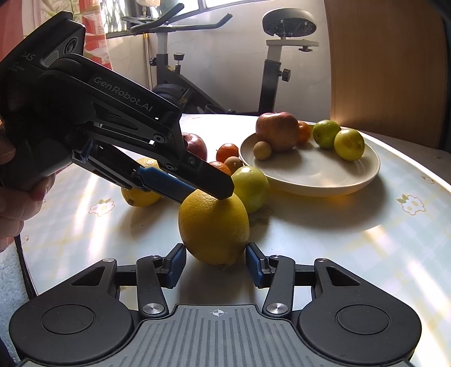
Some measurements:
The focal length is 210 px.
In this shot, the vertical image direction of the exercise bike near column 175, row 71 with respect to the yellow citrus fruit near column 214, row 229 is up.
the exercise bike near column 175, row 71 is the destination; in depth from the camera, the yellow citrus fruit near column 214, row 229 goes farther
